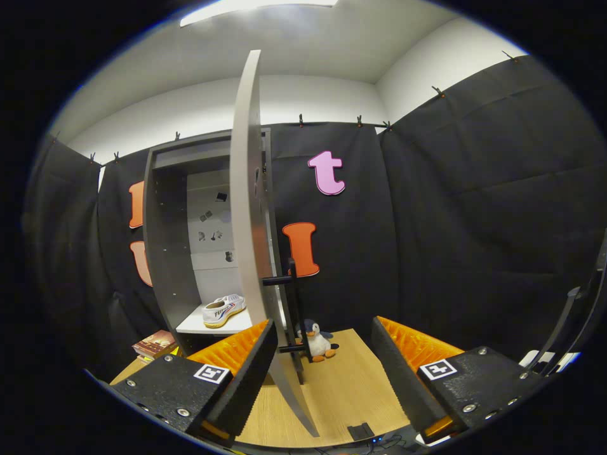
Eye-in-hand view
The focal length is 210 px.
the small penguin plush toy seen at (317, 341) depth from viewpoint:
29 inches
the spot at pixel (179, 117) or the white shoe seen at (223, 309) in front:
the white shoe seen at (223, 309)
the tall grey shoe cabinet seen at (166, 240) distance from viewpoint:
23 inches
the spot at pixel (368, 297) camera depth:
47 inches
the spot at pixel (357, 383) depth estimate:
20 inches
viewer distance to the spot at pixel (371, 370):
23 inches
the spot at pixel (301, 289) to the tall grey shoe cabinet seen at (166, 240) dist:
32 inches
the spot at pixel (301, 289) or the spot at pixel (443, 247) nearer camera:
the spot at pixel (443, 247)
